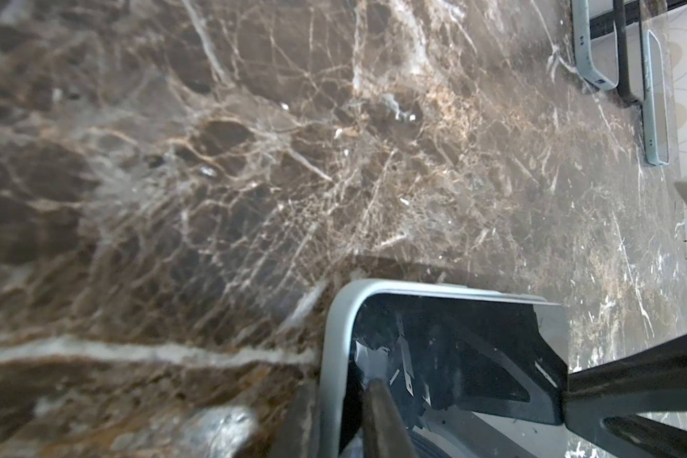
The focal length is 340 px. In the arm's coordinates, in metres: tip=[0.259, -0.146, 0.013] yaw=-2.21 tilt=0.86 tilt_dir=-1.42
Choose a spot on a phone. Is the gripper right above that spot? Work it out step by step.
Phone: pixel (632, 75)
Going straight down, the gripper lands at: (336, 404)
Error right in the picture: about 0.375 m
Error up in the picture: about 0.198 m
Picture right, in the arm's axes = (cos(yaw), sin(yaw)) = (cos(-2.21), sin(-2.21)) = (-0.597, -0.803)
Picture up, in the arm's axes = (-sin(yaw), cos(yaw)) = (0.803, -0.597)
Move = error right * picture right + error up * picture up = 0.375 * (-0.597, -0.803) + 0.198 * (0.803, -0.597) = (-0.065, -0.419) m
New position = tip + move = (0.259, -0.146) + (-0.065, -0.419) = (0.194, -0.565) m
Length of the move = sqrt((-0.065)^2 + (-0.419)^2) = 0.424 m
Lined up (within 0.02 m)? 0.424 >= 0.02, so no
